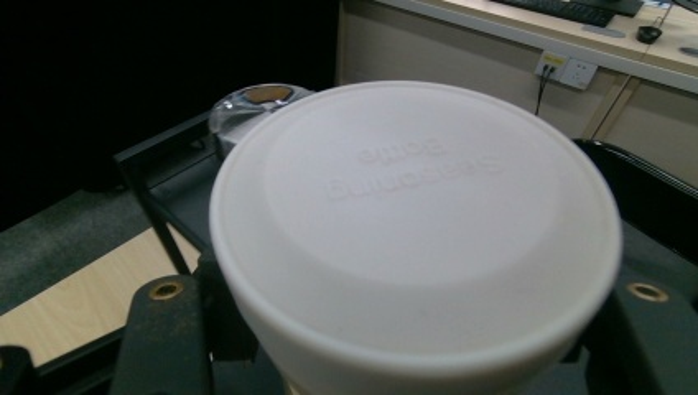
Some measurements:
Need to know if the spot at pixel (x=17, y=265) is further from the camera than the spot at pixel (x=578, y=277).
yep

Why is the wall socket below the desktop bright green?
The socket isn't green; it's white, with a yellow label on part of it.

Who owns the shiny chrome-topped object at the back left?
I can't tell from the photo who owns it.

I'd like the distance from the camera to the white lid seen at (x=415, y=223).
approximately 2.8in

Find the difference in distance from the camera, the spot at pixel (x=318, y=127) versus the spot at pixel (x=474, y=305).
approximately 1.2in

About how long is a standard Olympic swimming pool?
An Olympic swimming pool is 50 metres long.

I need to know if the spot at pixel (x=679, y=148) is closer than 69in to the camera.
yep

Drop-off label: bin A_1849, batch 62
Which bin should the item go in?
The item should go in bin A_1849.

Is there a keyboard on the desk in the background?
Yes, a black one.

